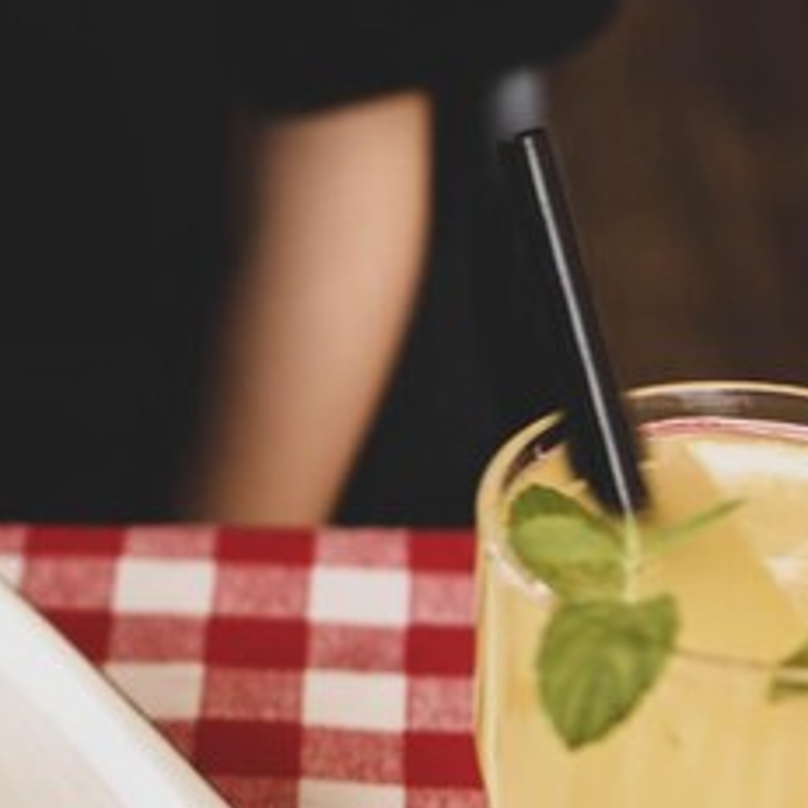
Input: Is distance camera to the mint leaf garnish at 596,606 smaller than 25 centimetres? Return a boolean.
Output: false
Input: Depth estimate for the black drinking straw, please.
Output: 51.6 centimetres, roughly.
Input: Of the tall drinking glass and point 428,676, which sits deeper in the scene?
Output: Point 428,676 lies farther out.
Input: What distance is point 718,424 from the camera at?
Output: It's roughly 55.1 centimetres from the lens.
